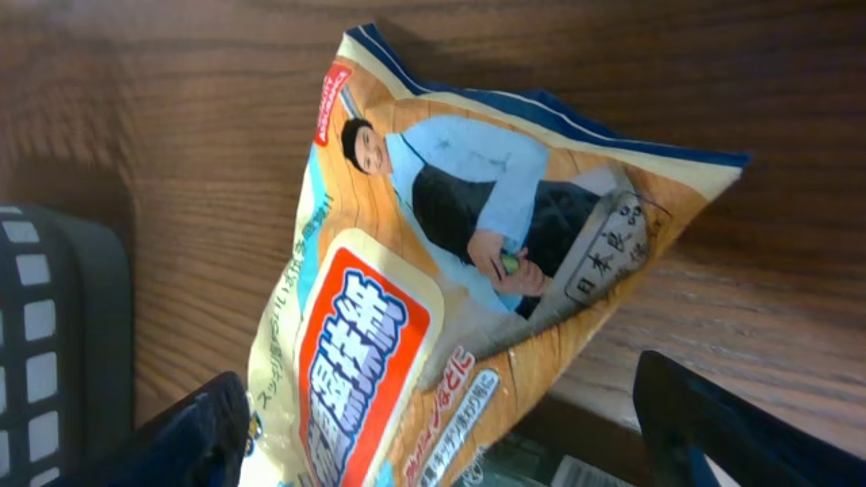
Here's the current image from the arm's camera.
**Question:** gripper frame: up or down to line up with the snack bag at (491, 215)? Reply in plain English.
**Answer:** To aim directly at the snack bag at (491, 215), the end effector must shift, in its own frame, up.

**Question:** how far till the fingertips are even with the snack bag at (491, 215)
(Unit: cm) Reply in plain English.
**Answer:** Depth-wise, along the approach, the snack bag lies in front of the fingers by 2.8 cm.

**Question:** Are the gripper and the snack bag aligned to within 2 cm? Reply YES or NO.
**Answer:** NO.

